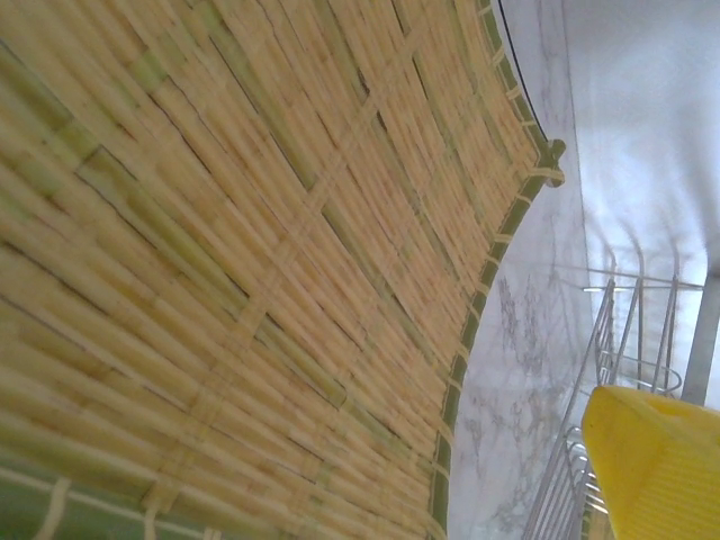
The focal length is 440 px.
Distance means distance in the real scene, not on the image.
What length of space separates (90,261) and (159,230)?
0.048 ft

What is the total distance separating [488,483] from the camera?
1.063 feet

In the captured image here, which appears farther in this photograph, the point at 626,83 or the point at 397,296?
the point at 626,83

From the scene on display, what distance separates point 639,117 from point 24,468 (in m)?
0.397

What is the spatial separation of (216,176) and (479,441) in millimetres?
268

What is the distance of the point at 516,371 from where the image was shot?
1.095 feet

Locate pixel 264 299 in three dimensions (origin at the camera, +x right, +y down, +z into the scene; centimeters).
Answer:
(-2.4, 0.8, 11.5)

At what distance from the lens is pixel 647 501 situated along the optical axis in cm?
7.6

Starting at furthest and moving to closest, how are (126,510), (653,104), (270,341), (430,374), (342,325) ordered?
1. (653,104)
2. (430,374)
3. (342,325)
4. (270,341)
5. (126,510)

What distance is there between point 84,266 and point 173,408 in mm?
38

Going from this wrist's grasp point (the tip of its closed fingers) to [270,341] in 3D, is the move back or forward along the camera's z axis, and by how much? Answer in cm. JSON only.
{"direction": "forward", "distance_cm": 2.3}

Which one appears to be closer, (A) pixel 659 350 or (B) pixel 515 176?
(B) pixel 515 176

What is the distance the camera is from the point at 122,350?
0.285 feet

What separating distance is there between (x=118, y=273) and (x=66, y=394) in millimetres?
23

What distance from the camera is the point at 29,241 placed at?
72 millimetres

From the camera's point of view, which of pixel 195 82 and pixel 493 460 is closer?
pixel 195 82

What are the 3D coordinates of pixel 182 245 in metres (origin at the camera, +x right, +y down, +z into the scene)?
(-0.038, -0.005, 0.095)

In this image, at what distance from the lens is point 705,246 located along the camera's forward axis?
376 mm

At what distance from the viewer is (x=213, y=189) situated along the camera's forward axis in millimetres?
98

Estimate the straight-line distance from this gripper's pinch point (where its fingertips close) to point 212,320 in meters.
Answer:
0.041

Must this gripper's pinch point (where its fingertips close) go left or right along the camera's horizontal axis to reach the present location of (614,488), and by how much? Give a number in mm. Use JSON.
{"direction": "right", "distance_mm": 49}

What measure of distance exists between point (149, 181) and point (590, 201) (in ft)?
1.347

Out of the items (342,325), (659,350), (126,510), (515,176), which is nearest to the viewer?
(126,510)

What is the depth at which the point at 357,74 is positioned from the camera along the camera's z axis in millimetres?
129

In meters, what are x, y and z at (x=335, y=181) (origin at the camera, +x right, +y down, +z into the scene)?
(-0.007, -0.025, 0.129)

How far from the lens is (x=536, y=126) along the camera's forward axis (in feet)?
0.680

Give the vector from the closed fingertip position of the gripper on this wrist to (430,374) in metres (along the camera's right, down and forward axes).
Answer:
(0.027, 0.012, 0.076)
